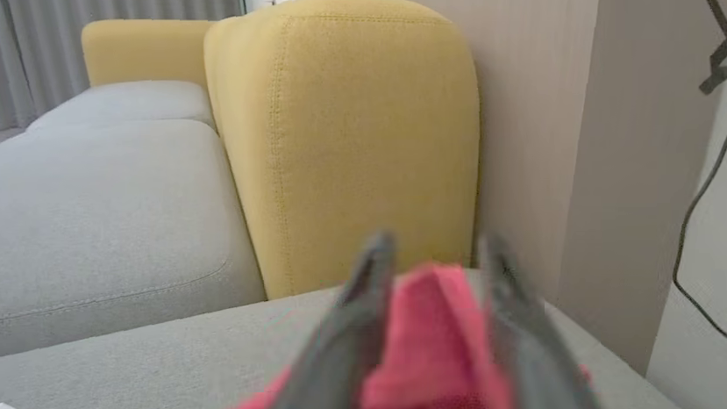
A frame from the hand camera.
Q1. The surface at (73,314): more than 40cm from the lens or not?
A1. yes

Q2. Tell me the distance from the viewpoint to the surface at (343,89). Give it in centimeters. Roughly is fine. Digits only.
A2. 52

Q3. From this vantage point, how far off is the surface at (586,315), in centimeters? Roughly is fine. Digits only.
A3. 56

